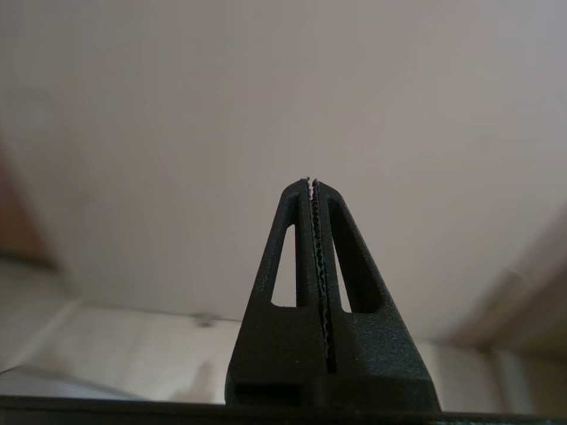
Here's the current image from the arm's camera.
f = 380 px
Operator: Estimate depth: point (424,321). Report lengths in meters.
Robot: 0.895
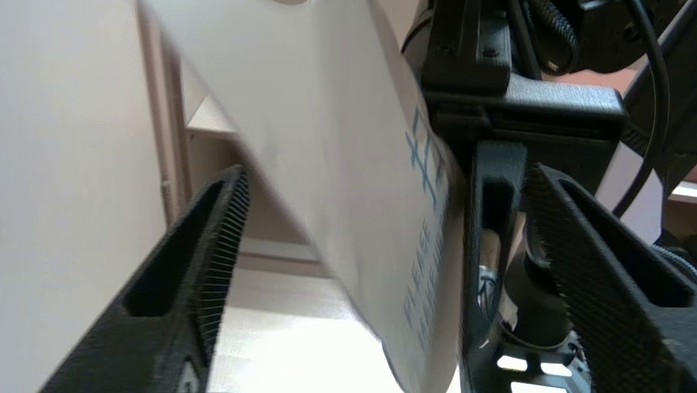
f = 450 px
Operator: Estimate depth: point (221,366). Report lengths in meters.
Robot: 1.021
